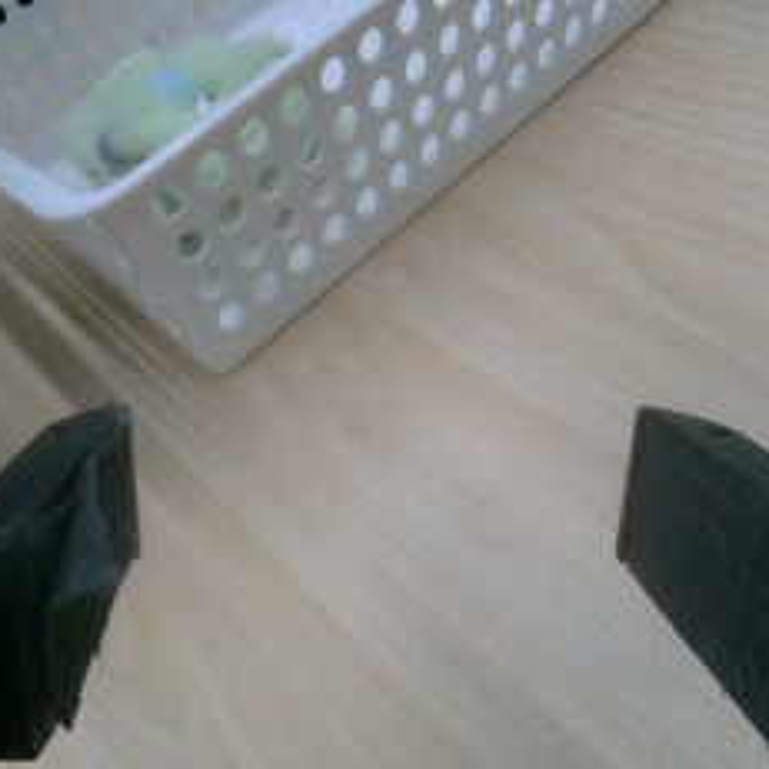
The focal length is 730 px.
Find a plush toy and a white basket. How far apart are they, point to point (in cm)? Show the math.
Plush toy: pixel (158, 91), depth ≈ 26.9 cm
White basket: pixel (228, 231), depth ≈ 20.6 cm
Difference in the image plane ≈ 7.5 cm
Depth difference = 26.9 - 20.6 = 6.3 cm
Total distance = √(difference in the image plane² + depth difference²) = √(7.5² + 6.3²) = 9.8 cm
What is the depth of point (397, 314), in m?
0.239
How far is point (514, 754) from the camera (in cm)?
15.7
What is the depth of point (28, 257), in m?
0.327
